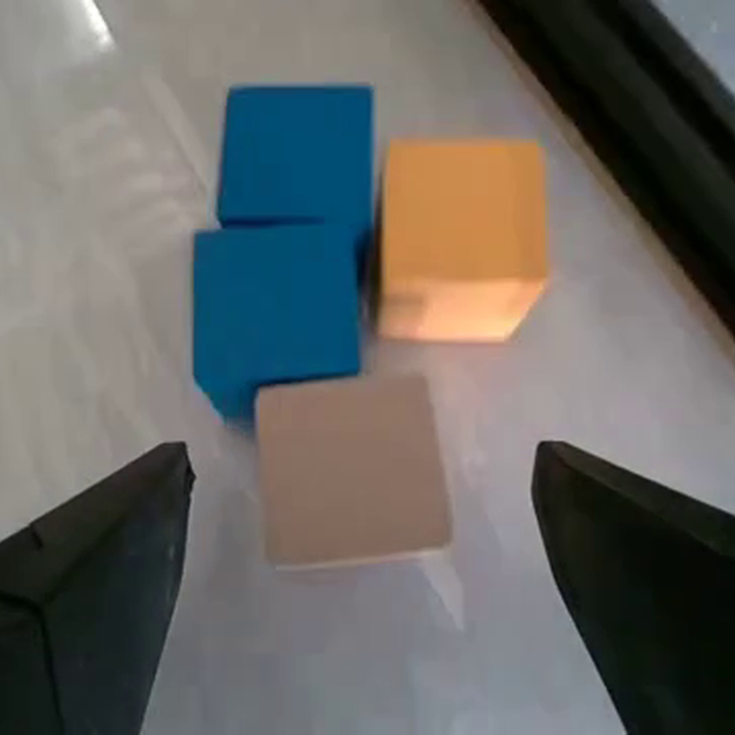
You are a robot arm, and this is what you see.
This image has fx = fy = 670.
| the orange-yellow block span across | 3 cm |
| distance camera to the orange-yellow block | 11 cm |
